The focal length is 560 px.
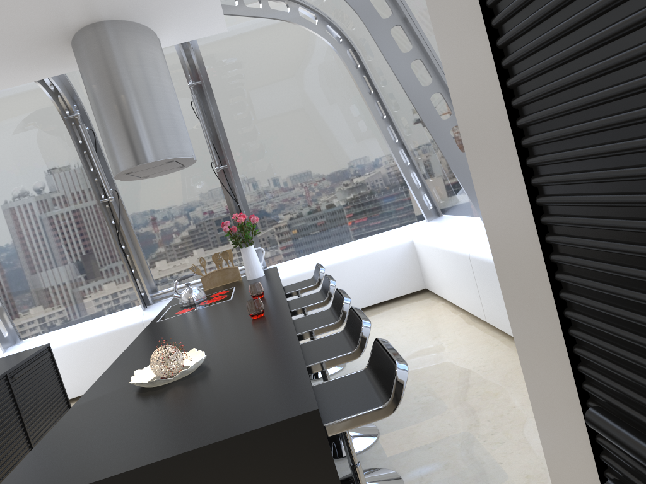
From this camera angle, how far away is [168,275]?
639 centimetres

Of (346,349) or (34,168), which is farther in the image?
(34,168)

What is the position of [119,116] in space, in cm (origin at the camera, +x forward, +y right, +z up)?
(371, -135, 83)

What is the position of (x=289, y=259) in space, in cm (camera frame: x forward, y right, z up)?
(660, -39, -21)

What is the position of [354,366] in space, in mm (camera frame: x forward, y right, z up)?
(4523, 258, -1007)

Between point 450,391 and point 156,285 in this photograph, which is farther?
point 156,285

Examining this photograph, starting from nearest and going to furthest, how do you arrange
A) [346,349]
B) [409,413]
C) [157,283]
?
[346,349]
[409,413]
[157,283]

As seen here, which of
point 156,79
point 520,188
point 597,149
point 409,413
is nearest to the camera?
point 597,149

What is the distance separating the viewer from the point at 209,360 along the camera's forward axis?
2.50m

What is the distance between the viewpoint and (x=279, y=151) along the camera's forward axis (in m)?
6.15

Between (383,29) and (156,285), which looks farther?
(156,285)

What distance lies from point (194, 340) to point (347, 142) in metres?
3.76

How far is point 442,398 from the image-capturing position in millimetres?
3465

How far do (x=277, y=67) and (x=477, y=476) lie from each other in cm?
454

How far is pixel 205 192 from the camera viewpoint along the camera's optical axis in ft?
20.2

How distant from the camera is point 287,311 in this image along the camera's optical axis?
3.10 metres

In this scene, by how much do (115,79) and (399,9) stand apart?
2.14 meters

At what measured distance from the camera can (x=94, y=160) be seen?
18.2ft

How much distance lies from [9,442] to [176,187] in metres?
3.14

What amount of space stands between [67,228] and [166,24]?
2.91m

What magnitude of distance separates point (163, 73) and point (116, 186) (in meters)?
2.26

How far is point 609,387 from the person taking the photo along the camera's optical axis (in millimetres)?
815

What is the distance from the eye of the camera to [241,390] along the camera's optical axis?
6.42 feet
